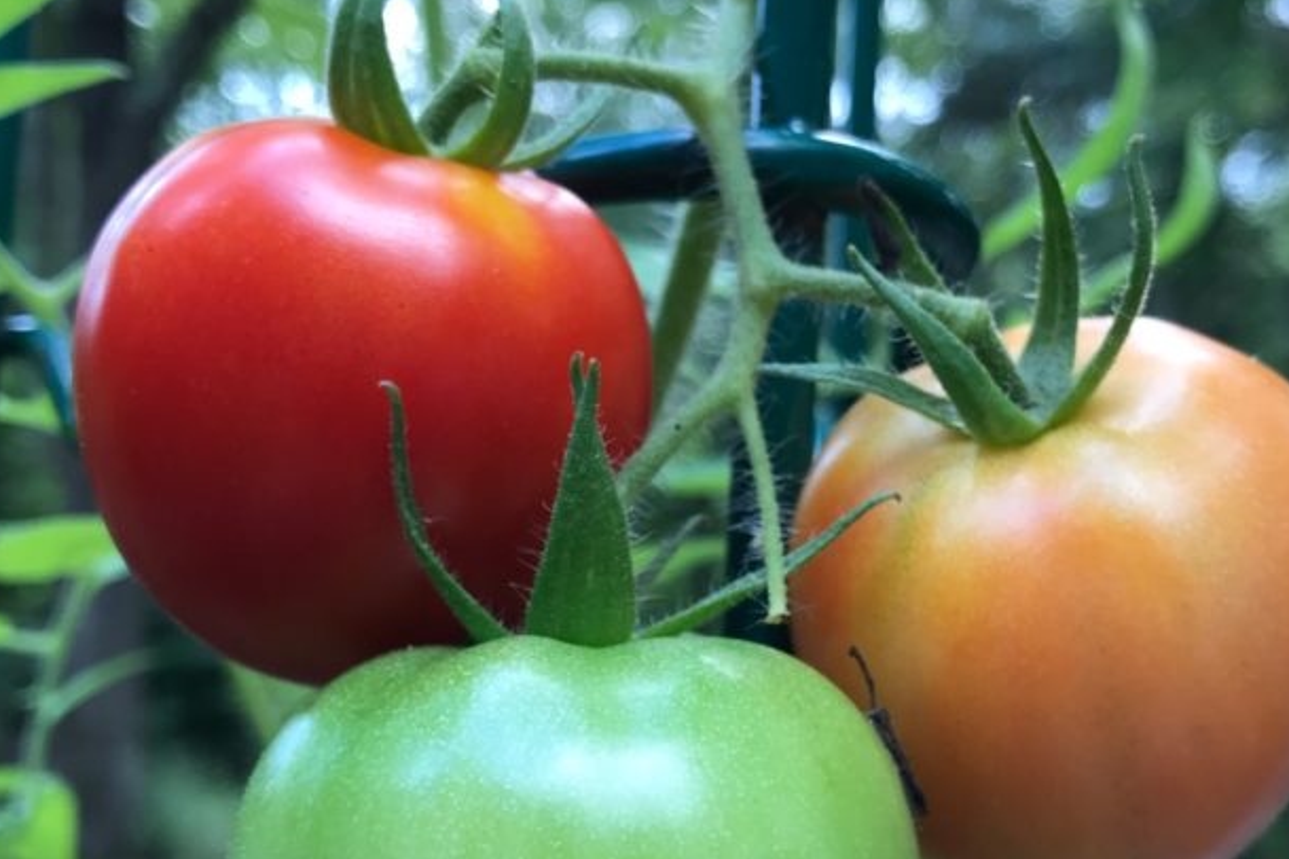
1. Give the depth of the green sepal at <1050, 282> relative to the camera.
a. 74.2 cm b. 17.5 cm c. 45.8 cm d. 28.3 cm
d.
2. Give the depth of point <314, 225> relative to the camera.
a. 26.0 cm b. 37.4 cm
a.
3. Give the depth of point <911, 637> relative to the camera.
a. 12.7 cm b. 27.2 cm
b.
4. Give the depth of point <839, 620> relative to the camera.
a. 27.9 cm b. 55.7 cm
a.
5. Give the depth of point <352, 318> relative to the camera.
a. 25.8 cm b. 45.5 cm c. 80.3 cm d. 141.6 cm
a.
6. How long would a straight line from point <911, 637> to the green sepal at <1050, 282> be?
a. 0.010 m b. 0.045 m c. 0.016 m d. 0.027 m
b.
